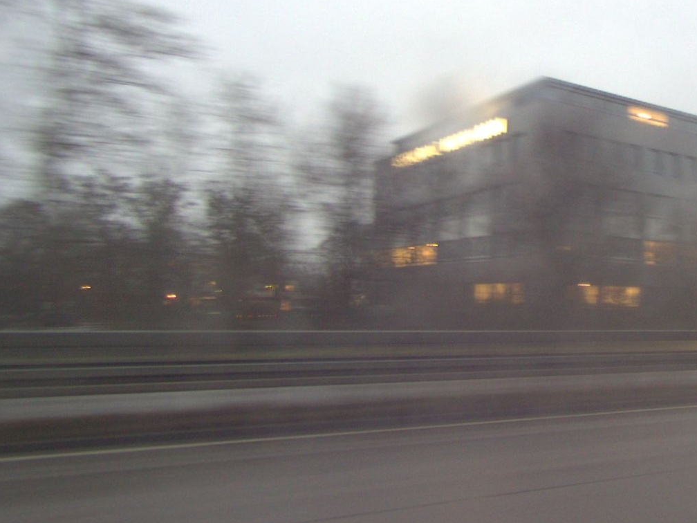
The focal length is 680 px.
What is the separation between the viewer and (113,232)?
31427mm

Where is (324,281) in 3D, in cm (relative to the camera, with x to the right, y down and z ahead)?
(-86, 79, 2780)

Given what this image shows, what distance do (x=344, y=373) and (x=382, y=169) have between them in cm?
2452

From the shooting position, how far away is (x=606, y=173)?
118ft

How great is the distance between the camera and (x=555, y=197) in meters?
32.3

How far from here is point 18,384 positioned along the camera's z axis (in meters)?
8.46

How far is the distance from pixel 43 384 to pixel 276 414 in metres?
2.62

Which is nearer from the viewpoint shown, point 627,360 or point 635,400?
point 635,400

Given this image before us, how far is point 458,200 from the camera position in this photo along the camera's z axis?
32904 mm

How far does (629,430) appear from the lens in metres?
7.51

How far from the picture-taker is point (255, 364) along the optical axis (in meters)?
9.23

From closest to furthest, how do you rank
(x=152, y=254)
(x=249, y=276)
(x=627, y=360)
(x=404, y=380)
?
(x=404, y=380), (x=627, y=360), (x=249, y=276), (x=152, y=254)

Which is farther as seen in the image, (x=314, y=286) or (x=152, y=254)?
(x=152, y=254)

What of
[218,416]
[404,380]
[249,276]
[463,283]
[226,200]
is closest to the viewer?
[218,416]

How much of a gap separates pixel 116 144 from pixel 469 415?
31.3 metres

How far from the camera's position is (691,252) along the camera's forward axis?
35.6 meters

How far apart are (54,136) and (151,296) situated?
381 inches

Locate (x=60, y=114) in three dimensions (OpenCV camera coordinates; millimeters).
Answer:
(-11756, -5857, 31698)

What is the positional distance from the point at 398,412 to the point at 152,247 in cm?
2528

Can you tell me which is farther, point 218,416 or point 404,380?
point 404,380

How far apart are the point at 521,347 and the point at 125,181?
24.0 m

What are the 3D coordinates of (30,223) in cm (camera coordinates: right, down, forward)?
(-1062, -119, 2591)

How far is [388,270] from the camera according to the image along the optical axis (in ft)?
97.8
